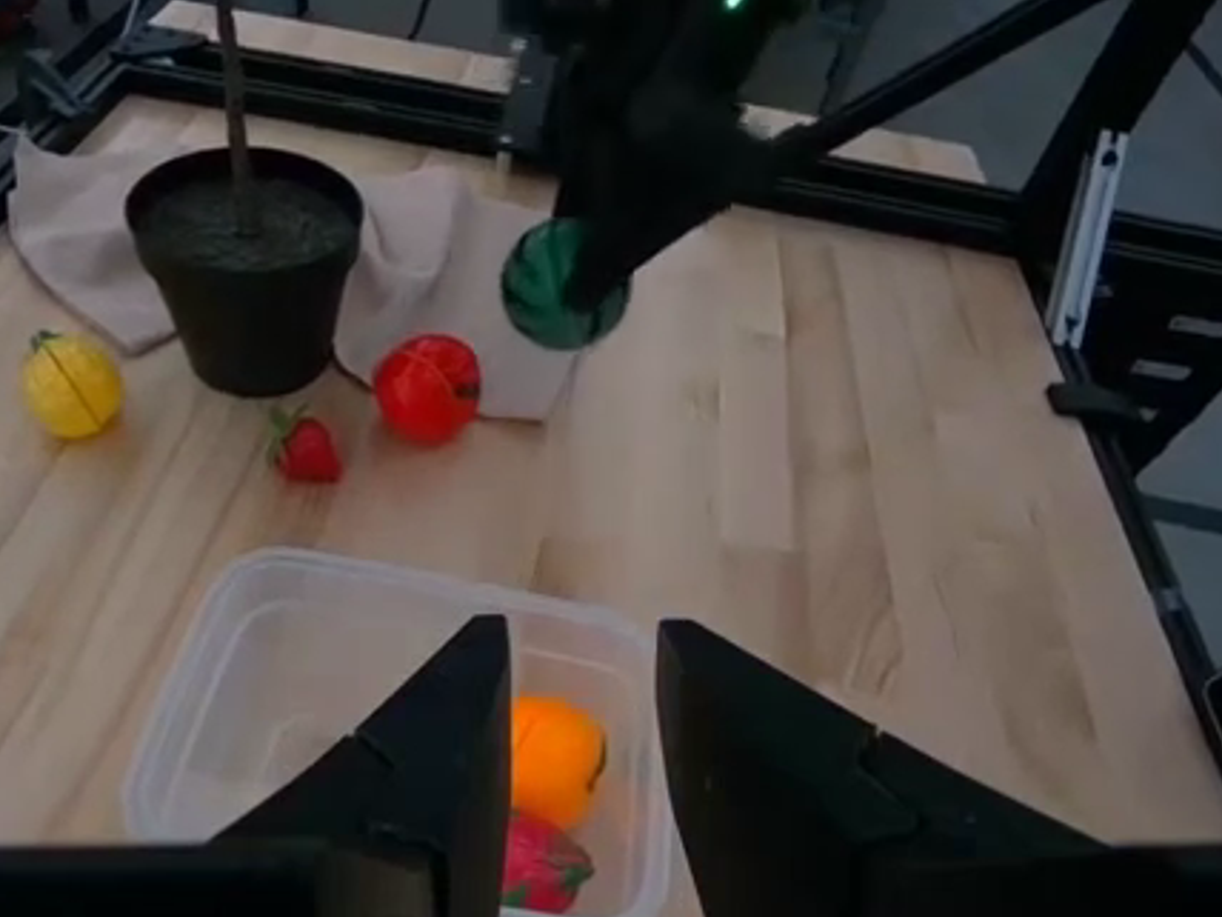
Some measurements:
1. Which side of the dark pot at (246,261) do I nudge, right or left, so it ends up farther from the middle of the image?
right
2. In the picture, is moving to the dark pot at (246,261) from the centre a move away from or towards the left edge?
towards
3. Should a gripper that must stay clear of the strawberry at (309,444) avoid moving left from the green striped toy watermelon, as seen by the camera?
yes
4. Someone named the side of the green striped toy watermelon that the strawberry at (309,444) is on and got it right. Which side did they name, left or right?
left
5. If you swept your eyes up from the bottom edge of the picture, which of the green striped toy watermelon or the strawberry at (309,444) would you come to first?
the strawberry
